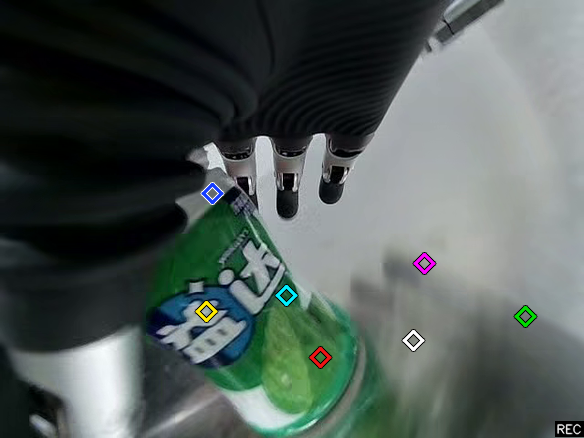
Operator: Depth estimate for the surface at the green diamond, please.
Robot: approximately 0.122 m
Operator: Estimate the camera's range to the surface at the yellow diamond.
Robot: approximately 0.083 m
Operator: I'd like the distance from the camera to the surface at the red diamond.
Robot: approximately 0.097 m
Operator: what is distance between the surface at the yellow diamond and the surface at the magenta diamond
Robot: approximately 0.139 m
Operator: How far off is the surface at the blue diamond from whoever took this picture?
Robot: approximately 0.093 m
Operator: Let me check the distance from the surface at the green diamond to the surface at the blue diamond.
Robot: approximately 0.139 m
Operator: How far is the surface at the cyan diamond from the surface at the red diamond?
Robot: approximately 0.024 m
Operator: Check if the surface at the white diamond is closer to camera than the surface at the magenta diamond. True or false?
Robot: true
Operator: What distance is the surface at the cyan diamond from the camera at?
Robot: approximately 0.098 m
